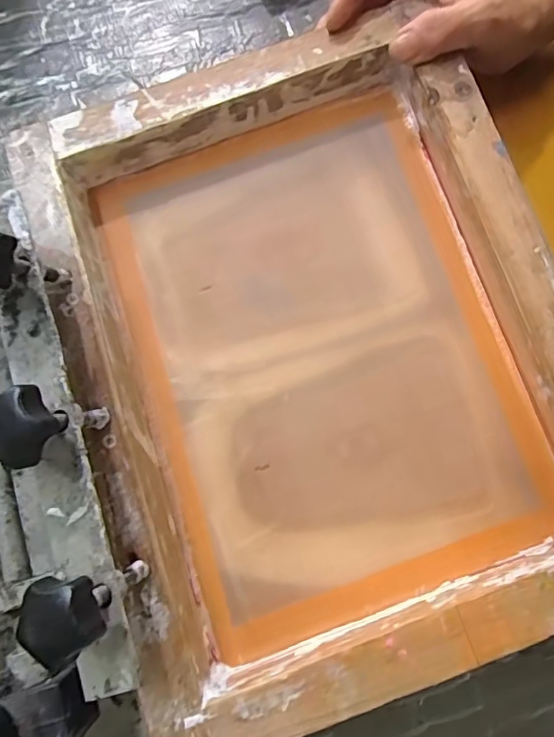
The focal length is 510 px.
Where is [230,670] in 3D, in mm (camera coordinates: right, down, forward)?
(-23, 159, 272)

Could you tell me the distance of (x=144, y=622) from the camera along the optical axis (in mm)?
255

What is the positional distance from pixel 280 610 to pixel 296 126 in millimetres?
291

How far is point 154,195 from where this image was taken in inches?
12.76

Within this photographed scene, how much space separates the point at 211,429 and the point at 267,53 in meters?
0.23

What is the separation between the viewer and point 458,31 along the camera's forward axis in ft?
0.89

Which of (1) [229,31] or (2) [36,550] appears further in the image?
(1) [229,31]

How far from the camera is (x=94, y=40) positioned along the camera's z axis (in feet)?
1.39

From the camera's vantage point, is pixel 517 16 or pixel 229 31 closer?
pixel 517 16

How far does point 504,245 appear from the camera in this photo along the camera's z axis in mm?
264

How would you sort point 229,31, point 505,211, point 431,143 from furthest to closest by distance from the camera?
point 229,31
point 431,143
point 505,211

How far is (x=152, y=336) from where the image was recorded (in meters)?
0.31

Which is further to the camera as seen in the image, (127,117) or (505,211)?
(127,117)

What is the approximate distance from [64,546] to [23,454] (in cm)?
4.9

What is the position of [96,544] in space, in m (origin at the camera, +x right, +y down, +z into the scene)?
(-0.079, 0.078, 0.233)

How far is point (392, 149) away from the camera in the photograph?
0.31 metres

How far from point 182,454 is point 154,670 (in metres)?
0.11

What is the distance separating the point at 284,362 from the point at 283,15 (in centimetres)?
30.8

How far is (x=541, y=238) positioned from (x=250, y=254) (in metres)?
0.17

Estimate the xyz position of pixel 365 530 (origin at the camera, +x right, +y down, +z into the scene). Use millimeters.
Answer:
(50, 89, 279)

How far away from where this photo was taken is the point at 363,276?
1.008ft

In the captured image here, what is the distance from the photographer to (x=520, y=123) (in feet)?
1.10

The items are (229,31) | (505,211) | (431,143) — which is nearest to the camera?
(505,211)
